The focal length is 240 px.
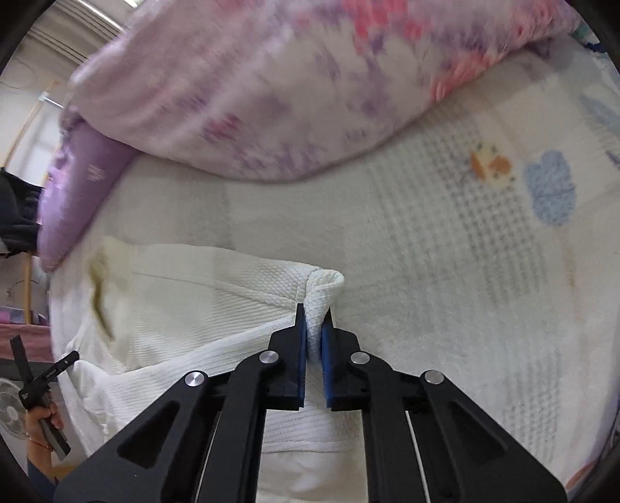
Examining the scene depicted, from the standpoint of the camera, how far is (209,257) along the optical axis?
174 millimetres

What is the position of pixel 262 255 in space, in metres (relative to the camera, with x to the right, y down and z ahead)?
(-0.034, 0.003, 0.169)

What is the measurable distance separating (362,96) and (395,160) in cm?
5.1

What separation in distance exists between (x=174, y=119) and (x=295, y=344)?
198mm

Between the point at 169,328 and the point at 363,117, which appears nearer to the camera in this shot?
the point at 363,117

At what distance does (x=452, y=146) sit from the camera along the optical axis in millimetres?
134

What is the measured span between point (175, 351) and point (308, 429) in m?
0.125

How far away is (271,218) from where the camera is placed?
0.172 m

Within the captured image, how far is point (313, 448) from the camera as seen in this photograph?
11.3 centimetres

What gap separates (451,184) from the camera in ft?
0.432

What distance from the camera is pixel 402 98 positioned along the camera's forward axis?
11.7 centimetres

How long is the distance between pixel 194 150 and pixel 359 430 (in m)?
0.239

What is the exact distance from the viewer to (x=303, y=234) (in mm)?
161

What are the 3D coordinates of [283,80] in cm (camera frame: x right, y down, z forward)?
(-1.5, -10.1, 11.4)

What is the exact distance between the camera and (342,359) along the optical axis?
0.083 m

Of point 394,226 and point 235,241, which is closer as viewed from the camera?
point 394,226

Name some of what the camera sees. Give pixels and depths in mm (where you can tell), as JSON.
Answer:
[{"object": "fan", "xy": [9, 410]}, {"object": "pink floral quilt", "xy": [294, 81], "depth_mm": 112}]

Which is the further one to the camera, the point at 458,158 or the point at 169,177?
the point at 169,177
